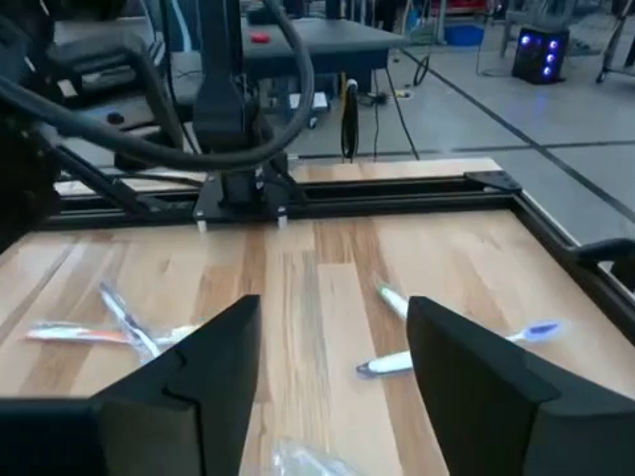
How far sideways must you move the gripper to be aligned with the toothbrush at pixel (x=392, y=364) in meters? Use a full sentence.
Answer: The lateral shift required before the jaws line up with the toothbrush at pixel (x=392, y=364) is 0.072m right.
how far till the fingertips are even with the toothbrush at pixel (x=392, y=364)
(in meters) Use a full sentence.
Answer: The remaining forward travel before the fingers are even with the toothbrush at pixel (x=392, y=364) is 0.209m.
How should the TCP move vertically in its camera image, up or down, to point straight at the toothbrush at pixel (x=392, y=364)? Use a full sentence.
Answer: To face the toothbrush at pixel (x=392, y=364) head-on, the arm should shift in its camera frame down.
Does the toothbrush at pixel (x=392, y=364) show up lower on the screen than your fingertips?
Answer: Yes.
